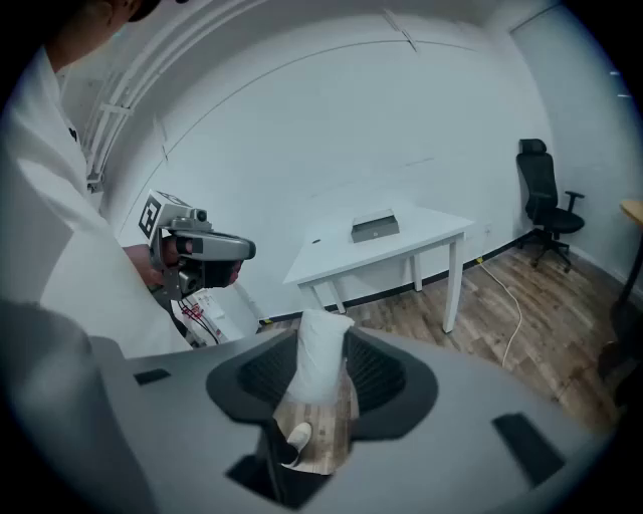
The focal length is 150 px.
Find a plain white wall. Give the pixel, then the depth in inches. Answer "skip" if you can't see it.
333,131, 33 inches
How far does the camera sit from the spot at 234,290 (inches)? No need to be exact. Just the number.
53
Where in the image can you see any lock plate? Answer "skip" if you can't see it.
skip
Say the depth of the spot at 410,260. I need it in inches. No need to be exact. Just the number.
48
